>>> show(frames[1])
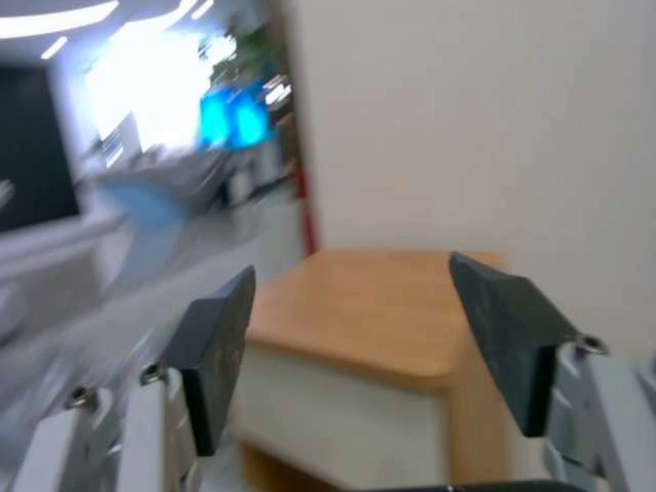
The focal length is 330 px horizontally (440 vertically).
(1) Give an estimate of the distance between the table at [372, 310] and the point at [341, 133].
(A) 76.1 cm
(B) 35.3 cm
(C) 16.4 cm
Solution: B
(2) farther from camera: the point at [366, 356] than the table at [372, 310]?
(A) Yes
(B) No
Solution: B
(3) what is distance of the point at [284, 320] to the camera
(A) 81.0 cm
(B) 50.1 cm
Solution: B
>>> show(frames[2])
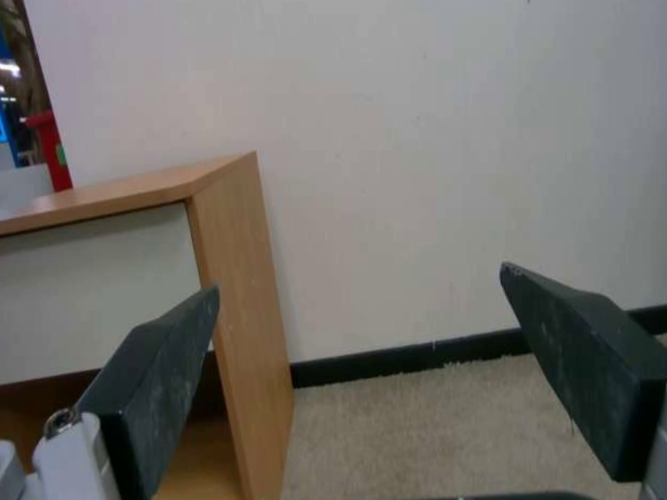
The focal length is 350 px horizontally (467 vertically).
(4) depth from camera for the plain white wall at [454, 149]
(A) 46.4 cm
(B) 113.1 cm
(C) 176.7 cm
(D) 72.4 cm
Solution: D
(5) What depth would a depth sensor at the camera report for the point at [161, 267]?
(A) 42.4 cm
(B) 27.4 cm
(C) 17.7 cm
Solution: A
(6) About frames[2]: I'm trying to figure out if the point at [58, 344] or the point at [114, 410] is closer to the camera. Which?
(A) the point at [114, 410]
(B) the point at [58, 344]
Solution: A
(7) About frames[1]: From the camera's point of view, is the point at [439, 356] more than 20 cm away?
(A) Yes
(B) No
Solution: A
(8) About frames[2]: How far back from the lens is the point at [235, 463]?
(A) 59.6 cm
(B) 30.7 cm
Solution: A
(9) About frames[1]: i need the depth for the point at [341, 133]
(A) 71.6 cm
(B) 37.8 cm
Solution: A
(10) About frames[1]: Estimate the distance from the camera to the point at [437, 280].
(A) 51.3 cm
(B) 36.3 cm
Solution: A
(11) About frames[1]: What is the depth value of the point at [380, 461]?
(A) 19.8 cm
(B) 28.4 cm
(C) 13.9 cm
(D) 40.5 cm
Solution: D
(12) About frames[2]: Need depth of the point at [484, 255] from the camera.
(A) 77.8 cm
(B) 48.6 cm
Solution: A
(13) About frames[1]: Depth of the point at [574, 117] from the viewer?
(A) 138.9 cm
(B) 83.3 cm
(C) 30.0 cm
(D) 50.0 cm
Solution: D
